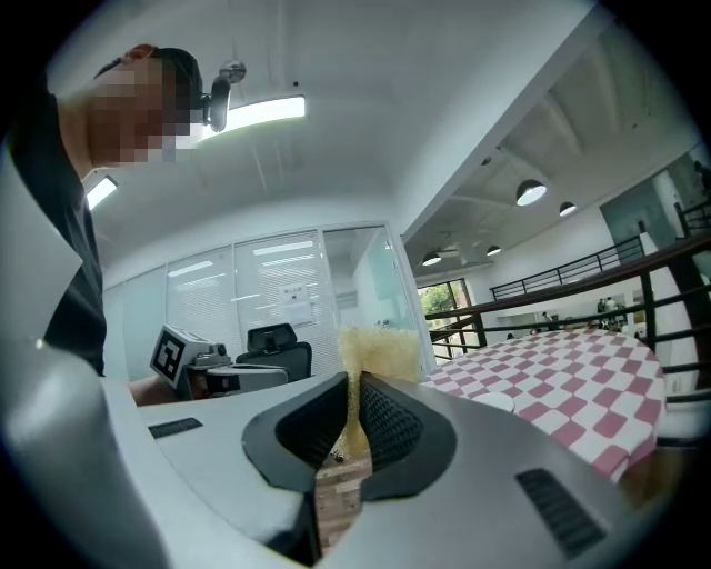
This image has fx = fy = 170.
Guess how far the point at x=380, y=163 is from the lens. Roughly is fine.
It's roughly 2.22 m from the lens.

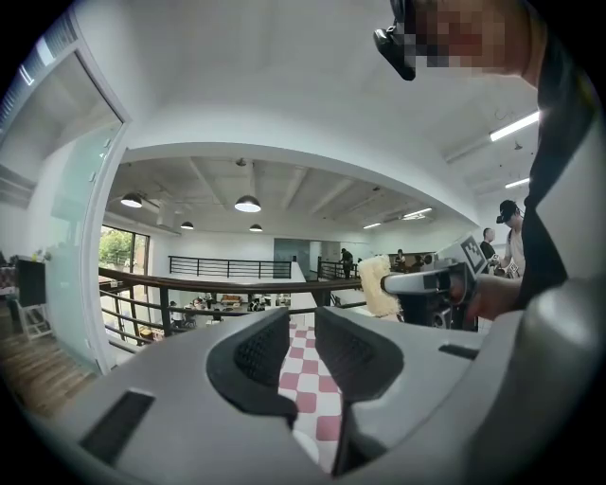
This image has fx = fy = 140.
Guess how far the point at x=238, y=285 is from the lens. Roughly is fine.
It's roughly 1.00 m from the lens.

